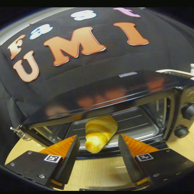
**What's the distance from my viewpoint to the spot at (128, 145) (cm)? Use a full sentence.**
The camera sees the spot at (128, 145) at a depth of 9.0 centimeters.

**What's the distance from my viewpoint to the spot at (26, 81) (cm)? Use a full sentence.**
The camera sees the spot at (26, 81) at a depth of 57.2 centimeters.

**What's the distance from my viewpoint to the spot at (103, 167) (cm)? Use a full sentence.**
The camera sees the spot at (103, 167) at a depth of 14.9 centimeters.

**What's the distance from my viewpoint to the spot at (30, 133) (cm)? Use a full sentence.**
The camera sees the spot at (30, 133) at a depth of 12.8 centimeters.

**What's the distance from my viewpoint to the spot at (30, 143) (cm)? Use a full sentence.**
The camera sees the spot at (30, 143) at a depth of 27.2 centimeters.

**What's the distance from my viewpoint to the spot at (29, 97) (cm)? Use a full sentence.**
The camera sees the spot at (29, 97) at a depth of 66.4 centimeters.

